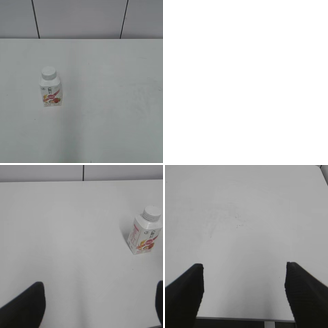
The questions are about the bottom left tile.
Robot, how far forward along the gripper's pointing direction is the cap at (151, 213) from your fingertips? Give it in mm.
Approximately 238 mm.
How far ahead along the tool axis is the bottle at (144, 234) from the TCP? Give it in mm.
The bottle at (144, 234) is 244 mm ahead.
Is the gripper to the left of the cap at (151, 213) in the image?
Yes
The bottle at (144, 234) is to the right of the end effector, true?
Yes
